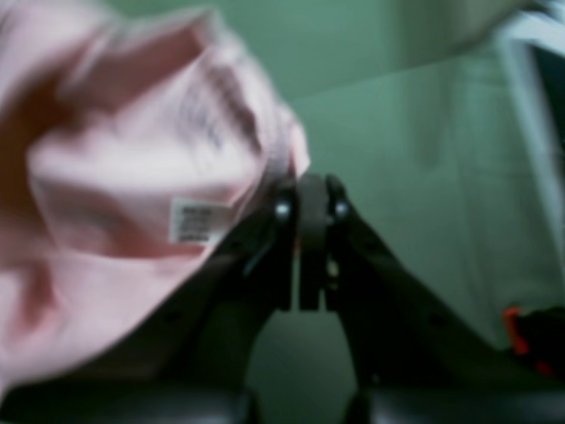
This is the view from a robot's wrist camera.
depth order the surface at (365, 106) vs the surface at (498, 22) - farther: The surface at (498, 22)
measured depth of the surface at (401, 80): 0.432 m
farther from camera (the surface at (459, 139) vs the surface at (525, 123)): The surface at (525, 123)
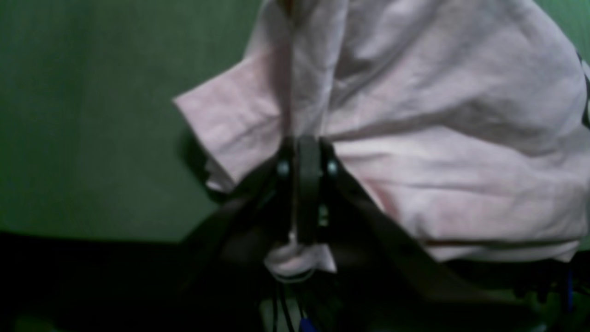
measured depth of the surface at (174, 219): 0.122 m
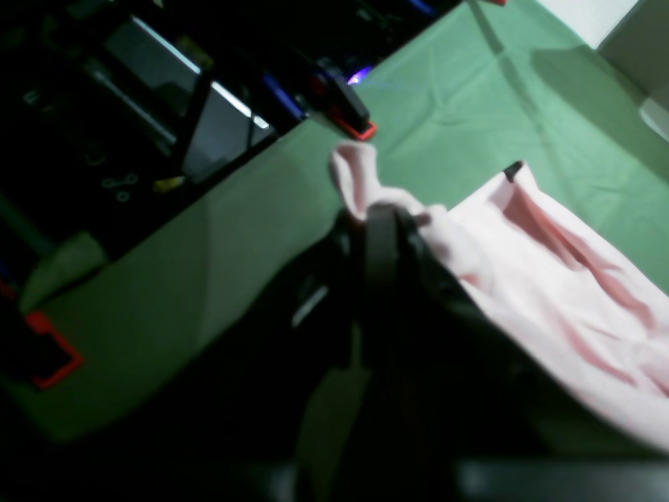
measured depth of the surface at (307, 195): 0.378 m
